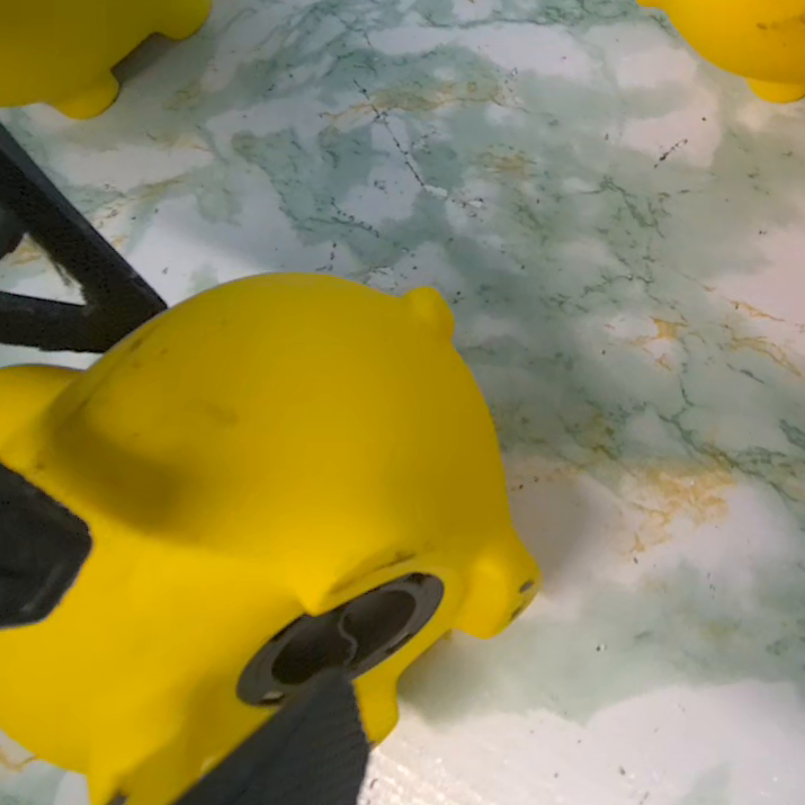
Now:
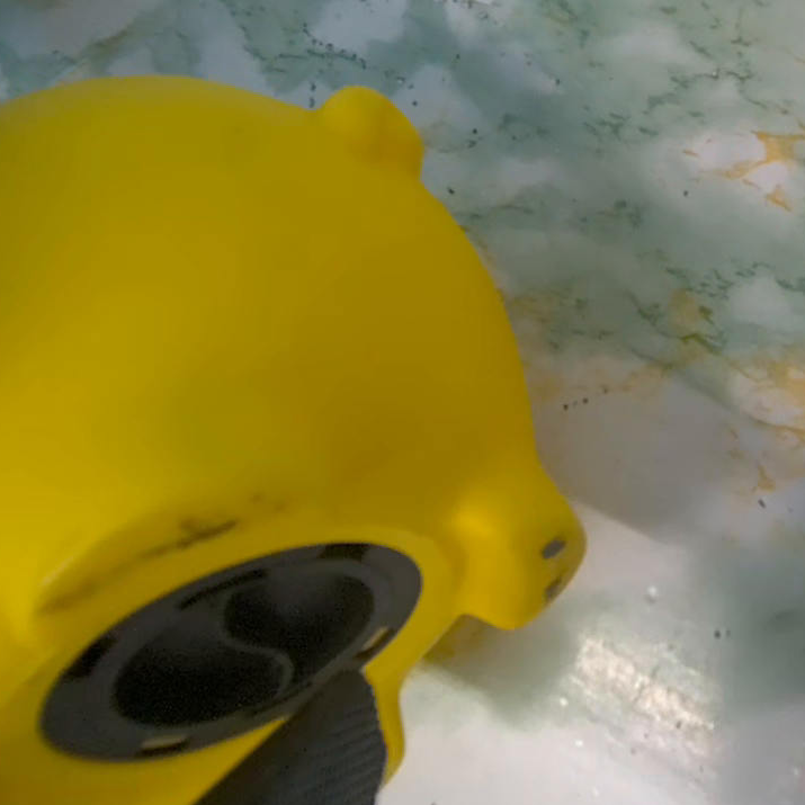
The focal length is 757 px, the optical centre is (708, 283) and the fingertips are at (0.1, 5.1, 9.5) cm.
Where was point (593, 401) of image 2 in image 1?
[527, 487]
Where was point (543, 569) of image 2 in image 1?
[516, 599]
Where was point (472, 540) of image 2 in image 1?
[481, 578]
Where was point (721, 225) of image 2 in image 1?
[625, 375]
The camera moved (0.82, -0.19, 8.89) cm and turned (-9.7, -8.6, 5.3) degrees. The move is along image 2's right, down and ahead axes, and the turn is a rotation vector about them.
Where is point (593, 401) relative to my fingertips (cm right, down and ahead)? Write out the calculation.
In image 1: (527, 487)
Lens distortion: small
Without the rotation = (527, 487) rotated by (9.7, 8.6, -5.3) degrees = (660, 361)
Disparity in x = 660 - 593 = 67 px
Pixels from centre = 660 - 708 = -48 px
Depth = (focal length * move right - pixels from centre * move ahead) / disparity = (757 * 0.82 - (-48) * 8.89) / 67 = (620.74 - (-426.72)) / 67 = 1047.46 / 67 = 15.6 cm
Right of the camera = (x - centre x) * depth / focal length = (593 - 708) * 15.6 / 757 = -2.4 cm
Down from the camera = (y - centre y) * depth / focal length = (401 - 283) * 15.6 / 757 = 2.4 cm
From the fingertips = (right, down, depth) - fingertips = (-2.4, 2.4, 15.6) - (0.1, 5.1, 9.5) = (-2.5, -2.7, 6.1) cm
Between the fingers? no
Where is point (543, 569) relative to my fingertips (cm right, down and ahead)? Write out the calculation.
In image 1: (516, 599)
Lens distortion: small, but non-square pixels can throw off triangulation
Depth by eye ≈ 11.9 cm
Right of the camera ≈ -2.6 cm
Down from the camera ≈ 4.2 cm
From the fingertips = (right, down, depth) - fingertips = (-2.6, 4.2, 11.9) - (0.1, 5.1, 9.5) = (-2.7, -0.9, 2.4) cm
Between the fingers? no
